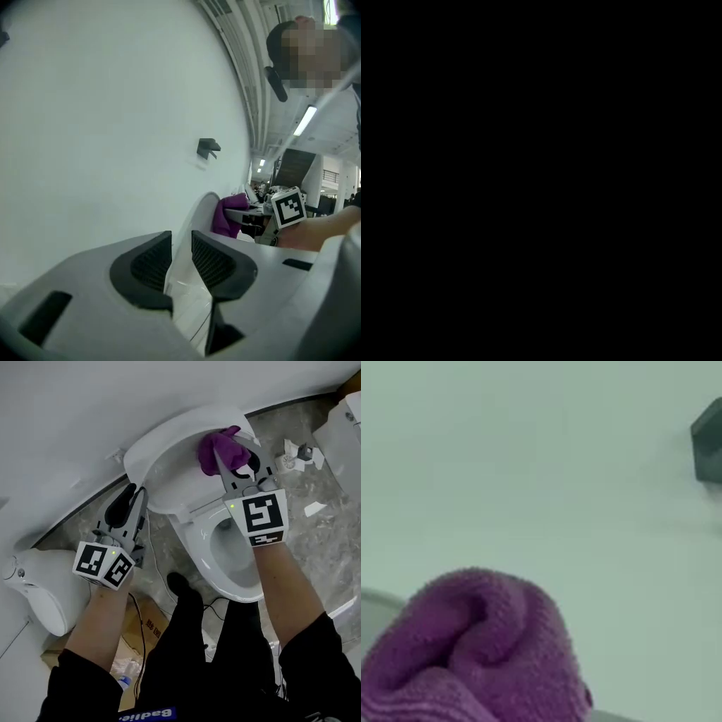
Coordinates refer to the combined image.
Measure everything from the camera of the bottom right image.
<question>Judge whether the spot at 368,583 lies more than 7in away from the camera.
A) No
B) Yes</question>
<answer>B</answer>
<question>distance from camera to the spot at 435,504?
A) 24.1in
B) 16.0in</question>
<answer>B</answer>
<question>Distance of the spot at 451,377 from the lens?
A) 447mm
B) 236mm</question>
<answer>A</answer>
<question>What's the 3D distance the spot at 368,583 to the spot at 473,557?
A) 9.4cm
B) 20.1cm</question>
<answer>B</answer>
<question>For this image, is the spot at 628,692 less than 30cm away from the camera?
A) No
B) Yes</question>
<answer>A</answer>
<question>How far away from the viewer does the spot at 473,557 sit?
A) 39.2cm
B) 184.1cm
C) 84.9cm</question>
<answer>A</answer>
